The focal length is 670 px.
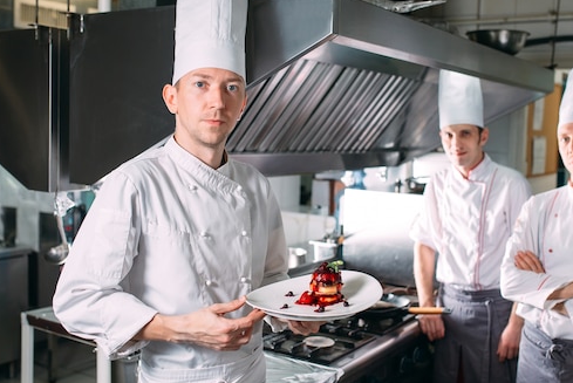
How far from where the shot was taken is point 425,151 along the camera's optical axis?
13.2ft

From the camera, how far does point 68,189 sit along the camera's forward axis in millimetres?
2386

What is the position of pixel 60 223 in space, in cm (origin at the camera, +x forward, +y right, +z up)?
(259, -86, -12)

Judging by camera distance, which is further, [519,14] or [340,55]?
[519,14]

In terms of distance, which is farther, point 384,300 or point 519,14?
point 519,14

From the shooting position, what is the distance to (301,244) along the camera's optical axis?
4.44 m

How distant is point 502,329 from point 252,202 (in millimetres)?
1650

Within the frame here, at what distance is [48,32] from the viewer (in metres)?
2.34

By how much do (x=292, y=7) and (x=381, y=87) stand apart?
4.23 ft

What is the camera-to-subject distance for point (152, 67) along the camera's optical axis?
2175 millimetres

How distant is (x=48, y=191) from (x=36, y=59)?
18.2 inches

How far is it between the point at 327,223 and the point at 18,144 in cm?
246

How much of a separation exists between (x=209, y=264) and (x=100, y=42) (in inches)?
40.1

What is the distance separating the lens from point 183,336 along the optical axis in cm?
152

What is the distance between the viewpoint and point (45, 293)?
5.24 m

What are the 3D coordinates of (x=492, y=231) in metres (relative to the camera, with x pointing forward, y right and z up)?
(3.07, 0.95, -0.18)

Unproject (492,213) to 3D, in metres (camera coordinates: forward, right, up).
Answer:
(3.10, 0.96, -0.10)

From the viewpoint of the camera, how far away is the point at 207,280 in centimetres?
169

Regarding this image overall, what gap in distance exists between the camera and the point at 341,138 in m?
3.34

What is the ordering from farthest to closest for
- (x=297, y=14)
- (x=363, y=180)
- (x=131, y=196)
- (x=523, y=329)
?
(x=363, y=180) > (x=523, y=329) > (x=297, y=14) > (x=131, y=196)

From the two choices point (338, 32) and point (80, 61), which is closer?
point (338, 32)

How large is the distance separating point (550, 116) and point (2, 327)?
4.22 meters

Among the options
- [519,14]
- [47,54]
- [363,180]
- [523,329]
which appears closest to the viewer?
[47,54]
